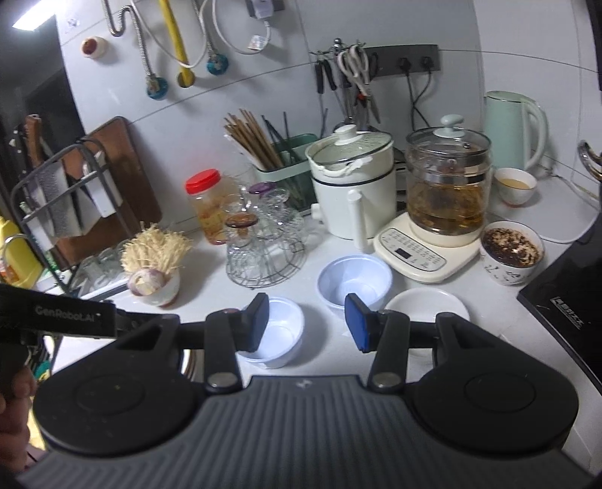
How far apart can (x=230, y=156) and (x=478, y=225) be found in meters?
0.589

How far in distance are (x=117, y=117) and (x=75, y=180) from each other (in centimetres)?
18.9

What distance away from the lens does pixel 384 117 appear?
2.417 ft

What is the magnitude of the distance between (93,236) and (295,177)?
0.564m

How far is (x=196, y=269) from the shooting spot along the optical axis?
2.012ft

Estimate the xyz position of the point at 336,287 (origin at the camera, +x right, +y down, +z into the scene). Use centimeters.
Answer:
(5.4, 9.6, 47.4)

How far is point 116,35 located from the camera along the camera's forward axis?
1.347 feet

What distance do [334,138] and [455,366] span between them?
0.603m

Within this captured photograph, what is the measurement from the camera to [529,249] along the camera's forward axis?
37.5 centimetres

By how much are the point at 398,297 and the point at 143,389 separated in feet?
1.201

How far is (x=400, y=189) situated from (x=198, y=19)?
0.663 m

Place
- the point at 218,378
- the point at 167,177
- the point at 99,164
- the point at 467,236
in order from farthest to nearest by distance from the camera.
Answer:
the point at 167,177 → the point at 99,164 → the point at 467,236 → the point at 218,378

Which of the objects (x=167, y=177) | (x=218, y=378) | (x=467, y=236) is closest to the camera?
(x=218, y=378)

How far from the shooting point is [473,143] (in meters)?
0.359

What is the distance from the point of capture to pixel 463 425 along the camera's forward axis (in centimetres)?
3.7

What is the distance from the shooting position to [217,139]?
653mm

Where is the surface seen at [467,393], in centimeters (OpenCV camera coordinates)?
(3.5, 3.5, 4.6)

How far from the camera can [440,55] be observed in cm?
66.8

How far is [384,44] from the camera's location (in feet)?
2.047

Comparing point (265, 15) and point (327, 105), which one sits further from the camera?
point (327, 105)

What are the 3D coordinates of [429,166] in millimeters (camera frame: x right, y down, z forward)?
(189, -100, 386)

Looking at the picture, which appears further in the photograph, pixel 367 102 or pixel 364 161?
pixel 367 102
